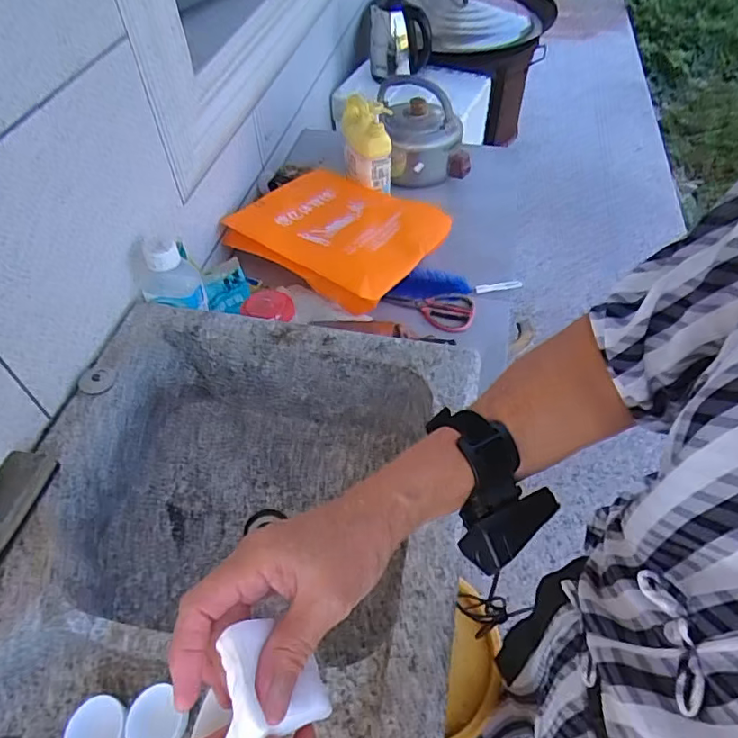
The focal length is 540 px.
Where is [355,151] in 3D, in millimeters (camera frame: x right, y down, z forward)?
(-30, -466, 1162)

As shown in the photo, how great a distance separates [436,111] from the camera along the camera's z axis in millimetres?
1243

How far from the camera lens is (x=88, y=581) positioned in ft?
2.192

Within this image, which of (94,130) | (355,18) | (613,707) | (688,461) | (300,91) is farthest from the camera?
(355,18)

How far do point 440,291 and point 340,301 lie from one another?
19.6 centimetres

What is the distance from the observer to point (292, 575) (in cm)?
28.3

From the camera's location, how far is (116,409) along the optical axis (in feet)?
2.541

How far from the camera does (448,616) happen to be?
1.798 feet

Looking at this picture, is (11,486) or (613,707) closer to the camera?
(613,707)

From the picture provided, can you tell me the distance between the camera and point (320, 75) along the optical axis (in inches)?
56.95

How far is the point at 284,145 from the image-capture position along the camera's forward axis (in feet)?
4.236

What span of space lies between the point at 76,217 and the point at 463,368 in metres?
0.550

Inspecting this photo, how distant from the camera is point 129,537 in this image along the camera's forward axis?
803mm

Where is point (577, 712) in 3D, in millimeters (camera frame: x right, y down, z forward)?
(144, 238, 367)

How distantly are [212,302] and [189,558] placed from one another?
423mm

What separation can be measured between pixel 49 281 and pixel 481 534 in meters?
0.614

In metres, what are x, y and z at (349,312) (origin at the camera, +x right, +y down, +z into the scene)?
(-0.036, -0.105, 1.009)

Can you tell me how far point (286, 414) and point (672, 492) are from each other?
0.718 meters

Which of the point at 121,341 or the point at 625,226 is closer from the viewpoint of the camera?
the point at 121,341

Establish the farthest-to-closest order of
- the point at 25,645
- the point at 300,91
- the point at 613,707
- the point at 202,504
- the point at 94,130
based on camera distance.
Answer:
1. the point at 300,91
2. the point at 202,504
3. the point at 94,130
4. the point at 25,645
5. the point at 613,707

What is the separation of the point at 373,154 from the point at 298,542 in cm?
101.7

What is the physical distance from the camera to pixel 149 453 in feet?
2.878

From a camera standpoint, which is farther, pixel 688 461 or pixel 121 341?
pixel 121 341
